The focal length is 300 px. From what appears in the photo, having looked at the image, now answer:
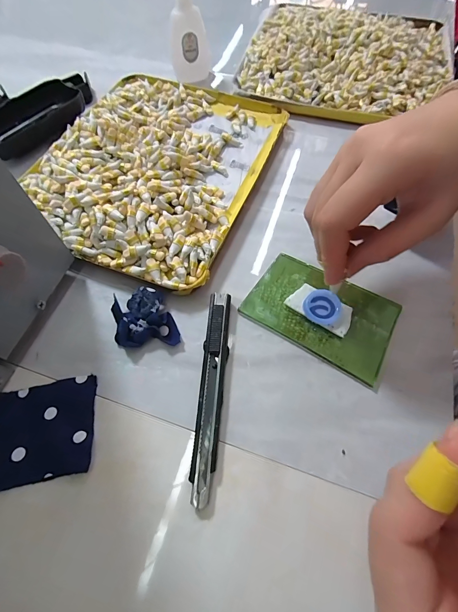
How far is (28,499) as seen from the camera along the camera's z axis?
6.89 inches

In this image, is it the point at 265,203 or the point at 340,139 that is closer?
the point at 265,203

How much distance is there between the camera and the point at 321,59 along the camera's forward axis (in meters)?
0.360

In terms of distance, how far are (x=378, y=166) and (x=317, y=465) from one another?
0.169 metres

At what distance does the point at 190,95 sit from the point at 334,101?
15.7 cm

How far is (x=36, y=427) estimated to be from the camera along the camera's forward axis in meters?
0.193

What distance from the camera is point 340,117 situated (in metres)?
0.327

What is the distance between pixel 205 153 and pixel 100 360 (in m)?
0.218

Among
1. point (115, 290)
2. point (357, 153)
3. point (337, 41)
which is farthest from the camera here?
point (337, 41)

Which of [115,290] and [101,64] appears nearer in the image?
[115,290]

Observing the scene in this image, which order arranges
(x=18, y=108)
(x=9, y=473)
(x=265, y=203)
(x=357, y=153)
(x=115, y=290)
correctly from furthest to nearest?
1. (x=18, y=108)
2. (x=265, y=203)
3. (x=115, y=290)
4. (x=9, y=473)
5. (x=357, y=153)

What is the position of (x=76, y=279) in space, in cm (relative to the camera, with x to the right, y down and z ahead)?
(-12.3, -2.2, 24.5)

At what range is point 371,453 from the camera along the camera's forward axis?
18.8 cm

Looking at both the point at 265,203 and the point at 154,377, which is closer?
the point at 154,377

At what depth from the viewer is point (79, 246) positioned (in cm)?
23.7

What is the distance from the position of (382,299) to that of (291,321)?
0.238 feet

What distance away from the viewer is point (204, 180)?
0.950 feet

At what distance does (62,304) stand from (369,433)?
0.239 meters

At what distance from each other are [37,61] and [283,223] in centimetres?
39.4

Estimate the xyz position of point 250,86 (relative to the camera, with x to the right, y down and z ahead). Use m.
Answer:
(0.024, -0.248, 0.343)

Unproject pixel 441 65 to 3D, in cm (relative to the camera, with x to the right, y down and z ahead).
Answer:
(24.5, -27.8, 35.2)

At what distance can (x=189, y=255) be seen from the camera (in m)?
0.237

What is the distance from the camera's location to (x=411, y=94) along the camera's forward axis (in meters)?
0.327
